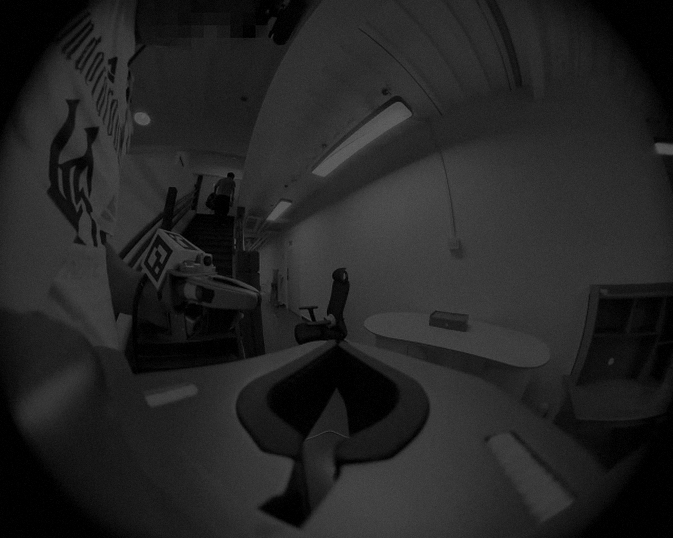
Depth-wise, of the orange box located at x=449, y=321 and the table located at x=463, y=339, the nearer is the table.
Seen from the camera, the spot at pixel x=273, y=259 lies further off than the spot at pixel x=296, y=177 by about 3.21 metres.
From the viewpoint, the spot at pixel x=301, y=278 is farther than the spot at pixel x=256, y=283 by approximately 2.39 metres.
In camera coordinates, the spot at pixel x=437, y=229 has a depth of 1.19 metres.
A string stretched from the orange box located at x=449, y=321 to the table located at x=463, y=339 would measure 0.18 metres.
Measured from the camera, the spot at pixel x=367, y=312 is 1.87 metres away.
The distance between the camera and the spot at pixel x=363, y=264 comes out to 1.93 metres.
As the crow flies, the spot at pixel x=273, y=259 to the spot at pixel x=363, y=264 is 4.45 metres.
